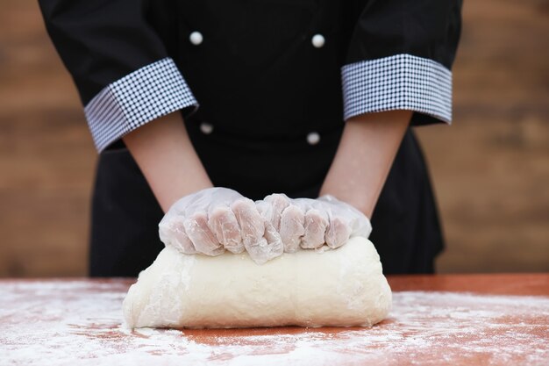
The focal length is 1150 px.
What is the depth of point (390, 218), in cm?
119.7
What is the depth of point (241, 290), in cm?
88.3
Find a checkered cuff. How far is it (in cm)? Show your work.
Position in the image: (137, 101)
Edges: (89, 127), (181, 76)
Span in pixels = √((181 - 89)² + (127 - 76)²) = 105 px
Real span ≈ 8.9 cm
Distance from the camera = focal length · real span / span in pixels = 1150 · 8.9 / 105 = 97.5 cm
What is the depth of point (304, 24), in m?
1.070
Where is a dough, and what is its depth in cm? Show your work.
Position in the image: (260, 290)
Edges: (124, 300), (387, 284)
Span in pixels = √((387 - 124)² + (300 - 284)²) = 263 px
Real span ≈ 20.3 cm
Distance from the camera = focal length · real span / span in pixels = 1150 · 20.3 / 263 = 88.8 cm
